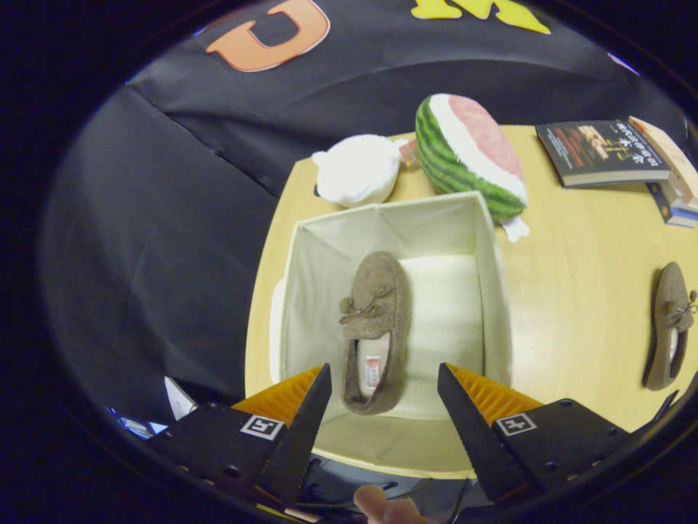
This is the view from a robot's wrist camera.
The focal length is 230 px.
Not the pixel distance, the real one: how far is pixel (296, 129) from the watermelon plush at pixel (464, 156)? 57.1 cm
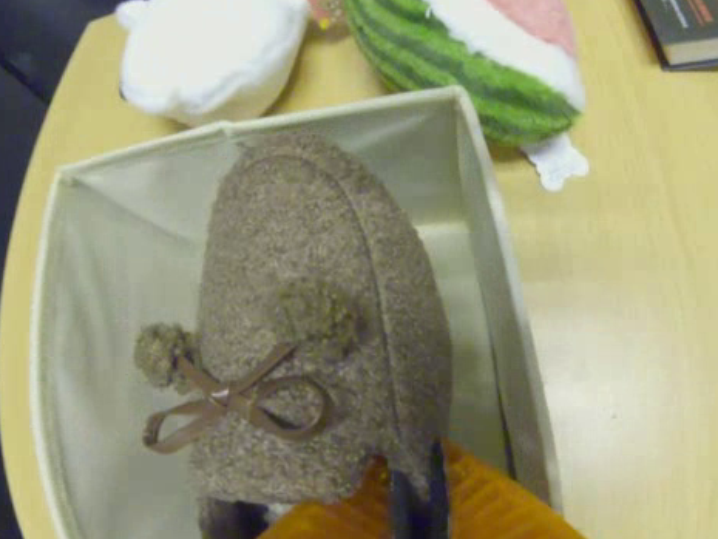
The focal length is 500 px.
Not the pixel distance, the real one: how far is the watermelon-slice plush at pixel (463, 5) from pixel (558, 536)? 27.9 cm
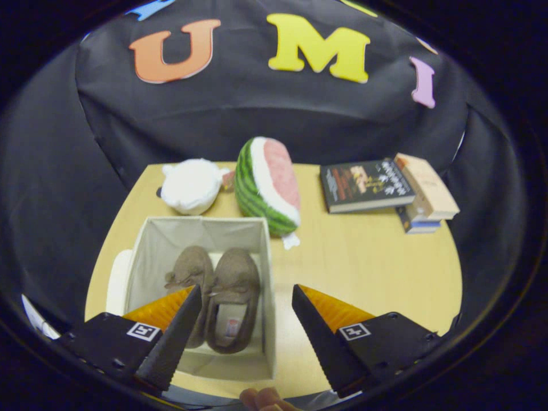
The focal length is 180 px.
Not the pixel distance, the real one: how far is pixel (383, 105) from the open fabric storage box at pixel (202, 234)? 79.4 cm
